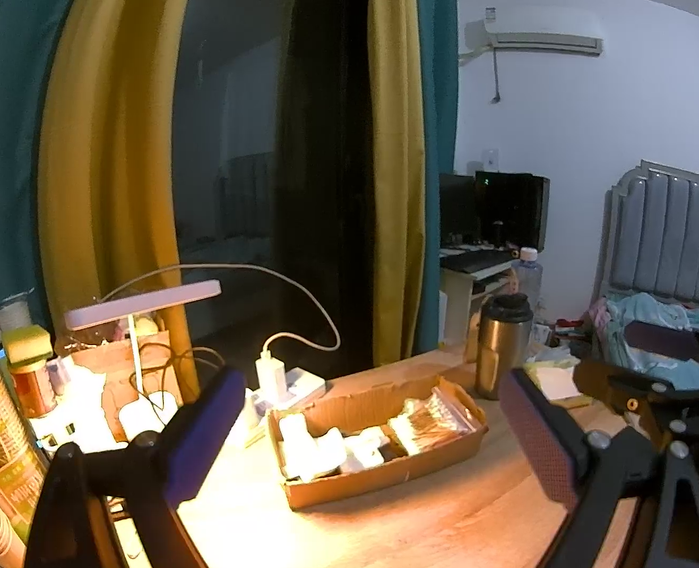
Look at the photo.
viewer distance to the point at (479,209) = 180cm.
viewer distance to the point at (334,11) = 93cm.
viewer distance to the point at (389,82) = 87cm.
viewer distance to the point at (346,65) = 101cm.
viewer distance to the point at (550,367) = 45cm.
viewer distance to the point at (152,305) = 24cm.
